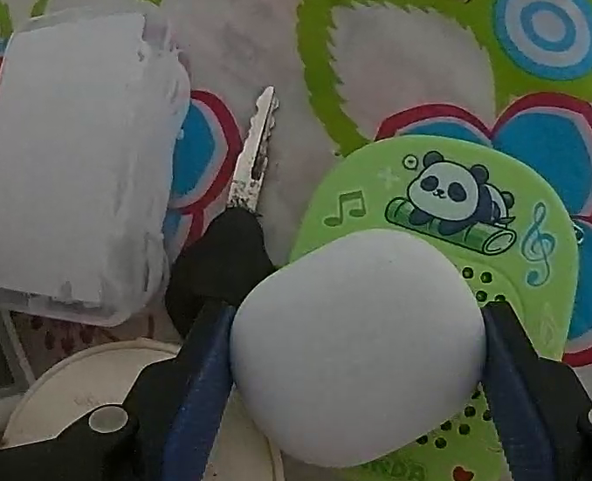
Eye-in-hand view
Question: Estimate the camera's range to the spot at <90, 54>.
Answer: 0.132m

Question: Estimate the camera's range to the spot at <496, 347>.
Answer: 0.098m

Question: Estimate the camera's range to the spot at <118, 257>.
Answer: 0.124m

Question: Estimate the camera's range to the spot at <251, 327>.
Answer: 0.112m

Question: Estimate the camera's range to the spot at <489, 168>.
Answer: 0.127m

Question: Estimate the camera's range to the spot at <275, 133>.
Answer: 0.149m

